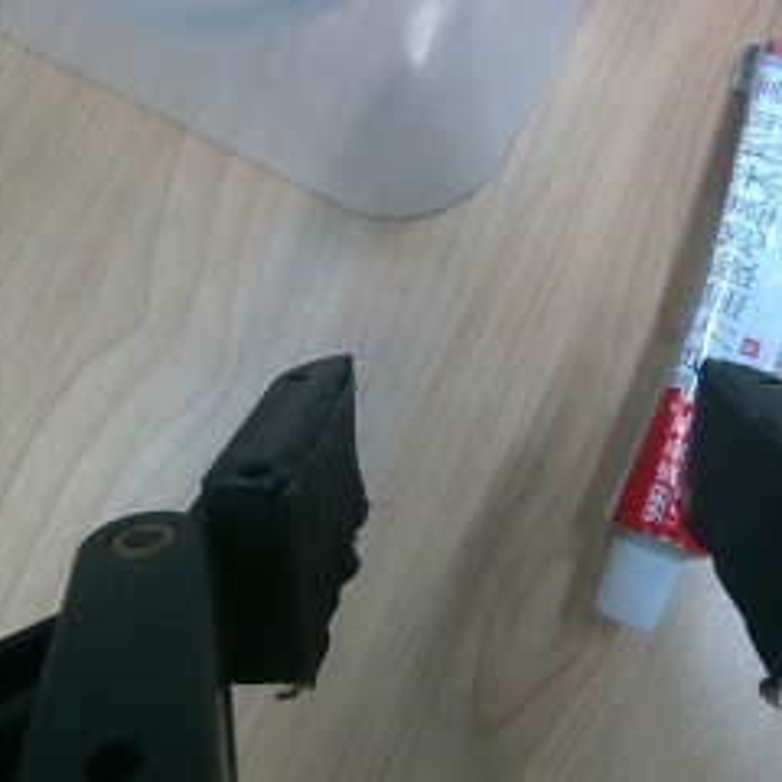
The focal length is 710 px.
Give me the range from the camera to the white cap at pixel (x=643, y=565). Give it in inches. 5.5
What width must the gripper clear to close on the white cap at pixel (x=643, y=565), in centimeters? 1.3
